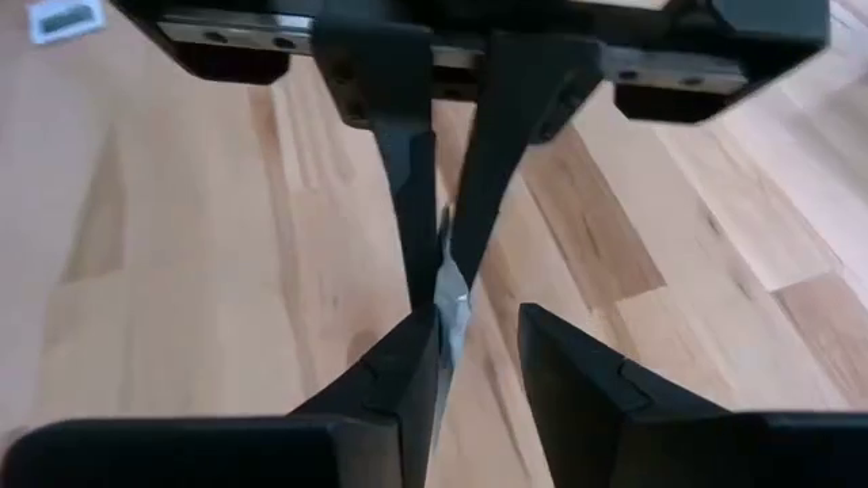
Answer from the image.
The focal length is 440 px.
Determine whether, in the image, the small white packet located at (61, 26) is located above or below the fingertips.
Above.
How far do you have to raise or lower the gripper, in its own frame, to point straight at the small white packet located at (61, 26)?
9.5 cm up.
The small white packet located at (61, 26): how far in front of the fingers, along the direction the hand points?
About 27.4 cm.
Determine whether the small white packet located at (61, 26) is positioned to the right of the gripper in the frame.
No.
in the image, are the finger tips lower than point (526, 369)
No.
